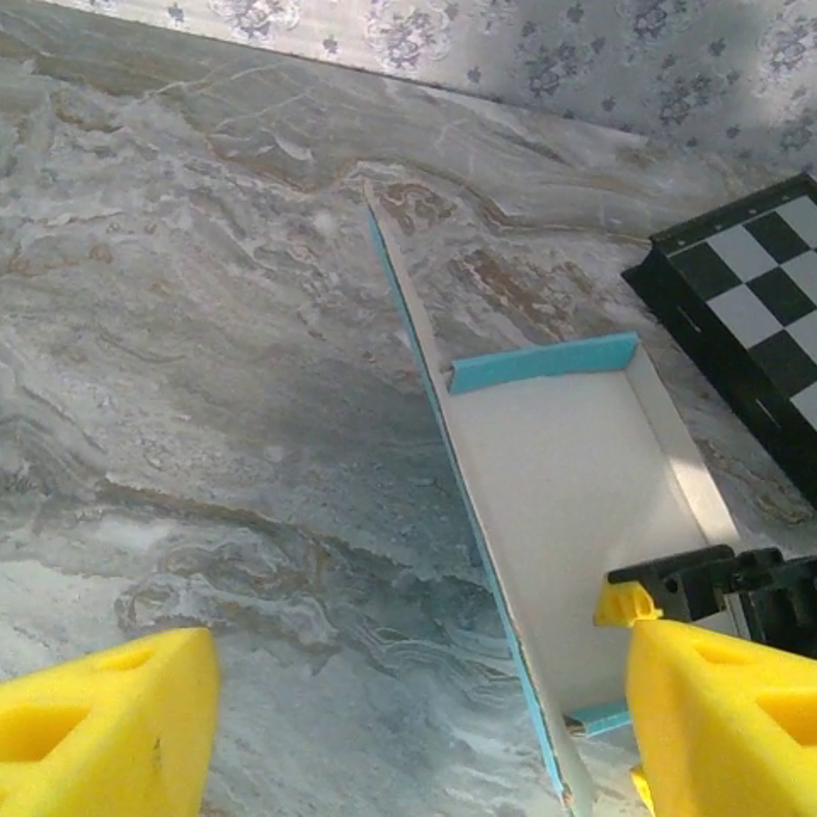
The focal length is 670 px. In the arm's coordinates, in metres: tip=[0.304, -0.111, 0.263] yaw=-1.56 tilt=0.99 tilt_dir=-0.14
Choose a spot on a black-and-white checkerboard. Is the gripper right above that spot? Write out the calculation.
Black-and-white checkerboard: pixel (811, 341)
Where the gripper would land: (293, 755)
Gap right in the image ≈ 0.310 m
Gap up in the image ≈ 0.244 m
Image right, in the arm's axes = (cos(yaw), sin(yaw)) = (cos(-1.56), sin(-1.56)) = (0.011, -1.000)
Image up, in the arm's axes = (-sin(yaw), cos(yaw)) = (1.000, 0.011)
Move = gap right * image right + gap up * image up = 0.310 * (0.011, -1.000) + 0.244 * (1.000, 0.011) = (0.247, -0.307) m
Target = tip + move = (0.304, -0.111) + (0.247, -0.307) = (0.551, -0.418) m
Distance to move = sqrt(0.247^2 + (-0.307)^2) = 0.394 m
Lined up (within 0.02 m)? 0.394 >= 0.02, so no
